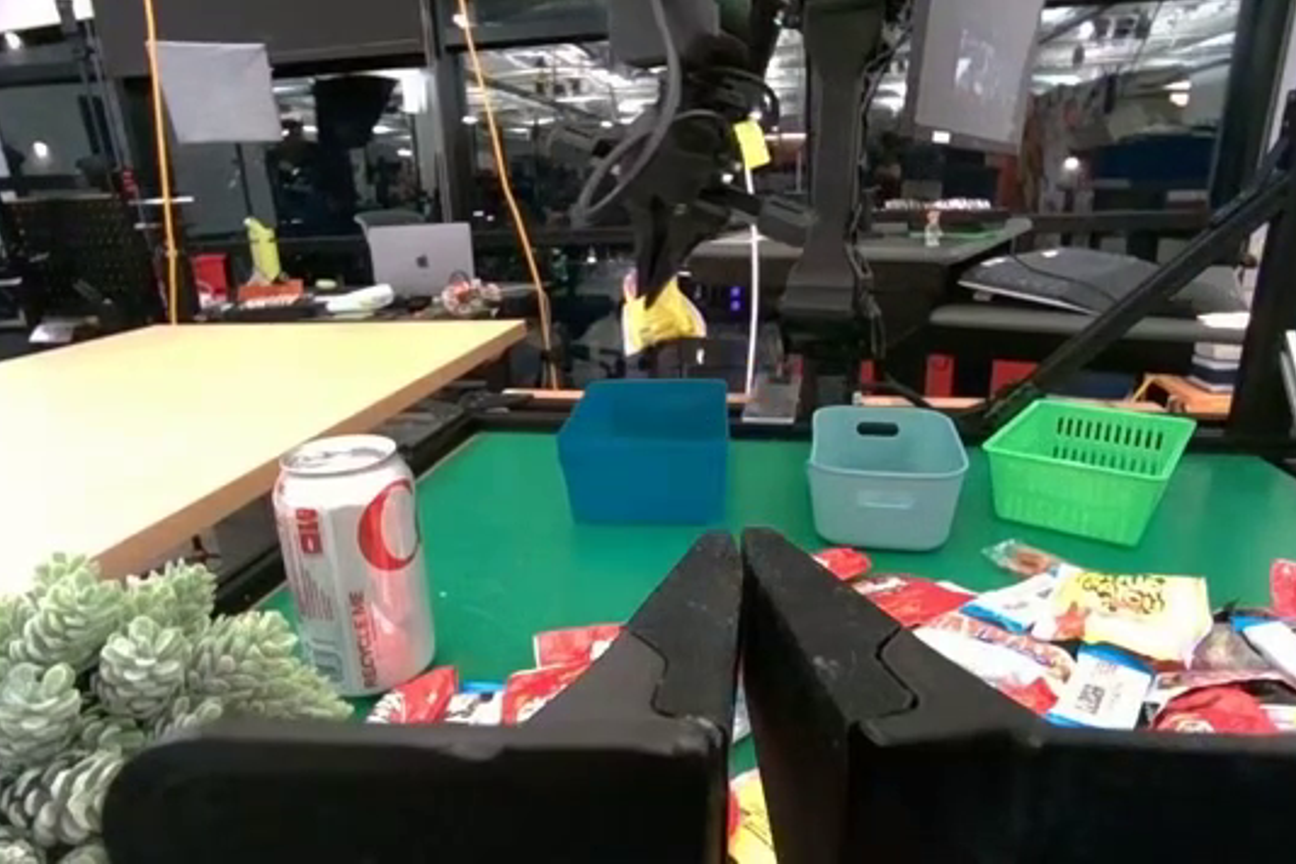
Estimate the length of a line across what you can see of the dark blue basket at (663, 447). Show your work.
True span: about 12.0 cm
Opposite edges: (559, 452), (726, 452)
Span in pixels = 726 - 559 = 167 px
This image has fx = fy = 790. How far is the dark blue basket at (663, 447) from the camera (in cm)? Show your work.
Distance from the camera = focal length * true span / span in pixels = 790 * 12.0 / 167 = 56.8 cm
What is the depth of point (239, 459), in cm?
70.2
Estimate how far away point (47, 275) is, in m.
2.34
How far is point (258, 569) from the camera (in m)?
0.51
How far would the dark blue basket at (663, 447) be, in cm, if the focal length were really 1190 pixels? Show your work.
Distance from the camera = focal length * true span / span in pixels = 1190 * 12.0 / 167 = 85.5 cm
